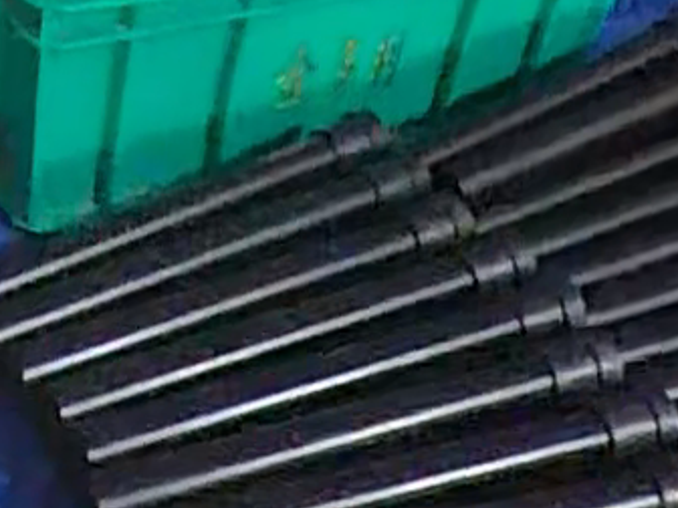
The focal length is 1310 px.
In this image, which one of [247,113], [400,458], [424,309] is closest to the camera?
[400,458]

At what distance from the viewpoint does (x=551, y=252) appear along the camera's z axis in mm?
667

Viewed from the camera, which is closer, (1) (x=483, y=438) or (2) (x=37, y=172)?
(1) (x=483, y=438)

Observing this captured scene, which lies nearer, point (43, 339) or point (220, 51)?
point (43, 339)

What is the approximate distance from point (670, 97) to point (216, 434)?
1.167 feet

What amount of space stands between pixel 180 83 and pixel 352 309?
0.145 meters

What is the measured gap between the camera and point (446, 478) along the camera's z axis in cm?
54.2

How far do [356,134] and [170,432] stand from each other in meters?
0.217

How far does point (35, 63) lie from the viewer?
1.935ft

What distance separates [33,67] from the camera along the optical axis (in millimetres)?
594

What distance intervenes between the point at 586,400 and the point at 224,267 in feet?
0.552

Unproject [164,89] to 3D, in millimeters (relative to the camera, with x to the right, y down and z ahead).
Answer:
(-86, -81, 643)

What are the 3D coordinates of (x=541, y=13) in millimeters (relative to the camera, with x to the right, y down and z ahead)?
(121, -144, 790)

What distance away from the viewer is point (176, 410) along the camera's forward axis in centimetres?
53.9

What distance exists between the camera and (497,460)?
55.2 centimetres

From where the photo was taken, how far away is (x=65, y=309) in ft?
1.879

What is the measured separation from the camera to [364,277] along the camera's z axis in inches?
24.35

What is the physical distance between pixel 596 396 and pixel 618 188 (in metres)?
0.177

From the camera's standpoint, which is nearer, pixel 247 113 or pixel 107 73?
pixel 107 73

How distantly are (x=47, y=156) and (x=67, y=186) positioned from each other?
0.99 inches

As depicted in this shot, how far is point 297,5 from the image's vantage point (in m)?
0.655

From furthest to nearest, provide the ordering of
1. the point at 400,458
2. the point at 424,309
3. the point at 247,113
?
the point at 247,113 > the point at 424,309 > the point at 400,458

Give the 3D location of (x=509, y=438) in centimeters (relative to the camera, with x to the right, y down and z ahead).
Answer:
(7.0, 7.6, 56.1)
